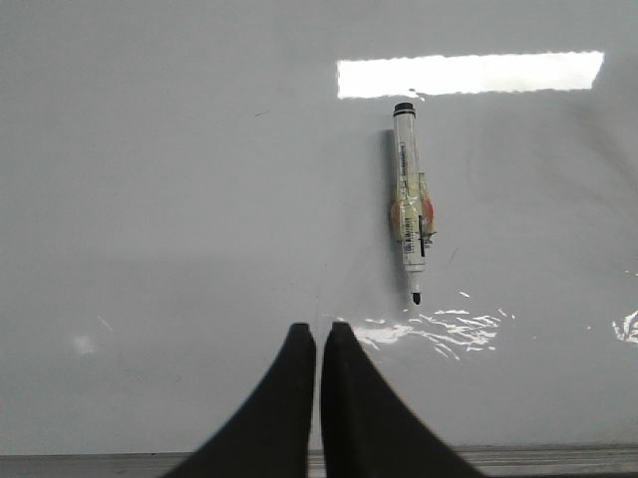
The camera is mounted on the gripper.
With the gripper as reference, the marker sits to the right.
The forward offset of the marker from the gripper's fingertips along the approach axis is 21 cm.
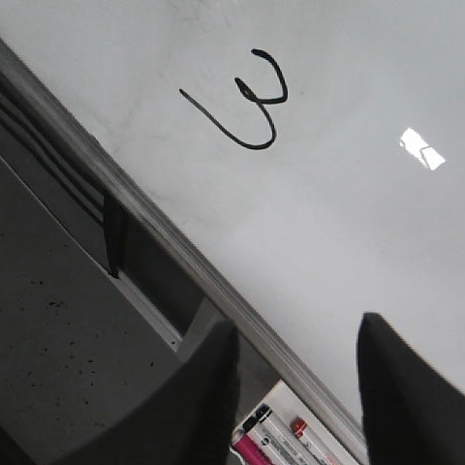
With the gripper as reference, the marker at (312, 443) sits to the right.
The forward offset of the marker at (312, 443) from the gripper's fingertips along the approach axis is 25 cm.
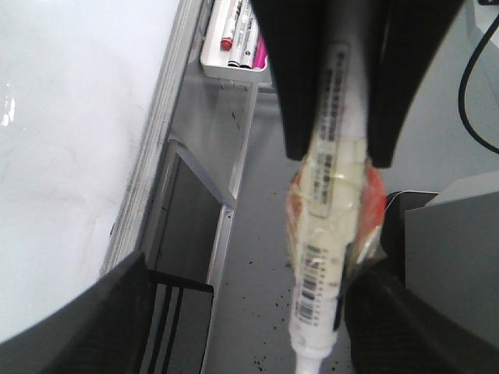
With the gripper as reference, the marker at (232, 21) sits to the left.
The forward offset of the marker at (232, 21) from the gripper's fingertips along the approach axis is 44 cm.
